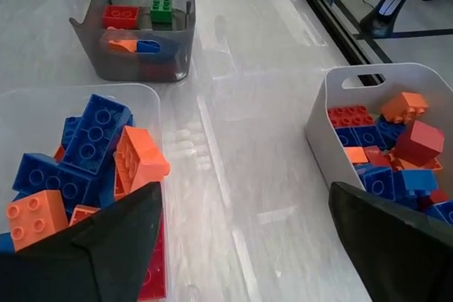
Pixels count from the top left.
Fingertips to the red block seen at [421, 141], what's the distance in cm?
Approx. 25.1 cm.
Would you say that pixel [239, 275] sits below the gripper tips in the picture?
Yes.
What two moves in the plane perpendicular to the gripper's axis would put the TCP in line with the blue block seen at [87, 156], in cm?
12.1 cm left, 2.9 cm down.
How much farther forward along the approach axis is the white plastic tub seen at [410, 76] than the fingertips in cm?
Approx. 22.7 cm.
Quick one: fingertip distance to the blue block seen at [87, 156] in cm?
Approx. 17.1 cm.
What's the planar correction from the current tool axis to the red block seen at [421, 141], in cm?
19.2 cm right, 2.9 cm down.
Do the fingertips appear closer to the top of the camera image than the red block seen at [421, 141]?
No.
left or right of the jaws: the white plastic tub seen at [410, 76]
Right.
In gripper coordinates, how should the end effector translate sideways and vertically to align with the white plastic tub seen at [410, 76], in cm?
21.2 cm right, 2.7 cm up.
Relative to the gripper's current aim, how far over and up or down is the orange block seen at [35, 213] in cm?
14.4 cm left, 5.5 cm down.
